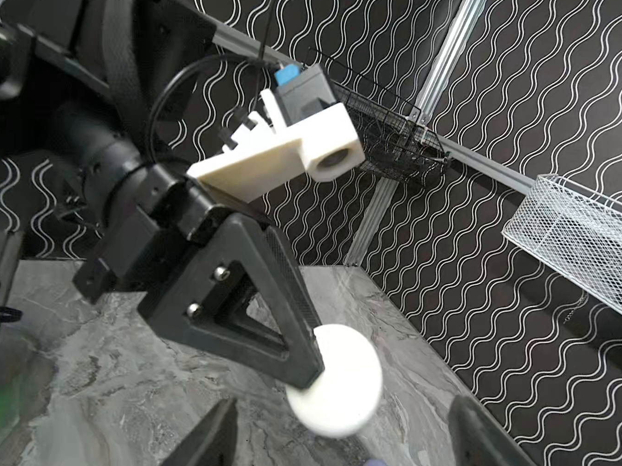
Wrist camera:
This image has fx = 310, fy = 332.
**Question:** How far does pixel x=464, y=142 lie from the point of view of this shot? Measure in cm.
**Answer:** 70.8 cm

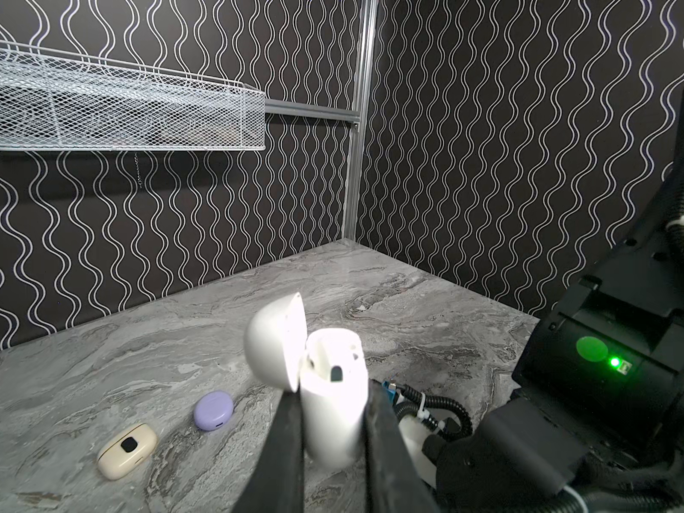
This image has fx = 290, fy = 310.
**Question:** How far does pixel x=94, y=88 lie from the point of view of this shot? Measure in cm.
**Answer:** 38.2 cm

